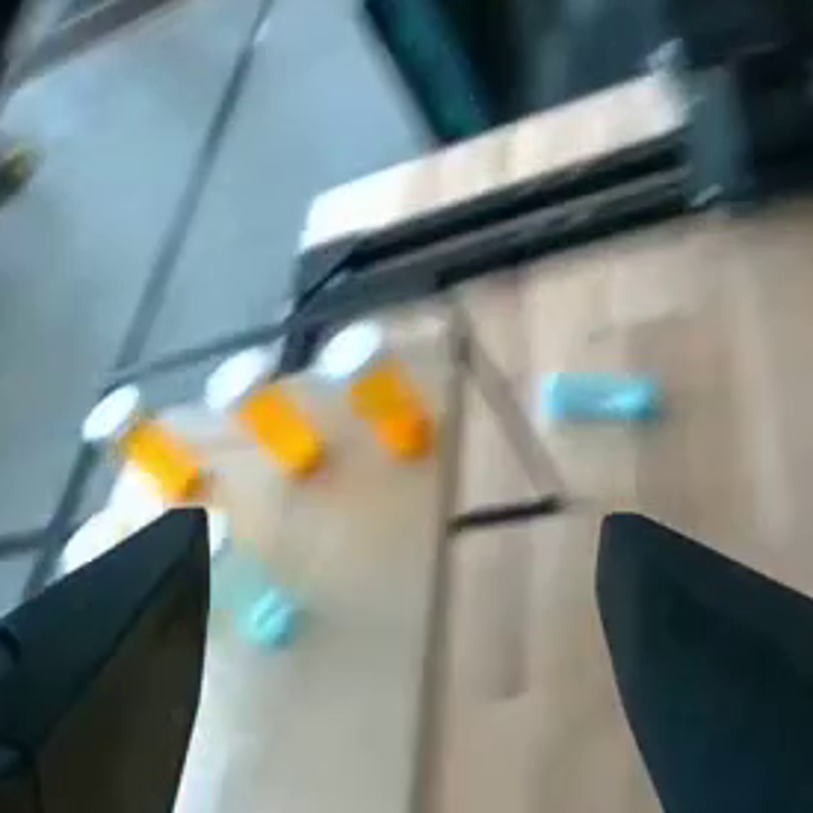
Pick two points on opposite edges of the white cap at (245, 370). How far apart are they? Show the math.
Real span ≈ 3.5 cm
Endpoints: (207, 402), (269, 352)
Span in the image = √((269 − 207)² + (402 − 352)²) = 80 px
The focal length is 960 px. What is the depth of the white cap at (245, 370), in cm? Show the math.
Distance from the camera = focal length × real span ÷ span in the image = 960 × 3.5 ÷ 80 = 42.0 cm
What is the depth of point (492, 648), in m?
0.506
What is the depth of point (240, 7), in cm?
413.6
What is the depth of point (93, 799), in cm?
6.6
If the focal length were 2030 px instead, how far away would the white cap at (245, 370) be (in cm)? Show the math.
Distance from the camera = focal length × real span ÷ span in the image = 2030 × 3.5 ÷ 80 = 88.8 cm
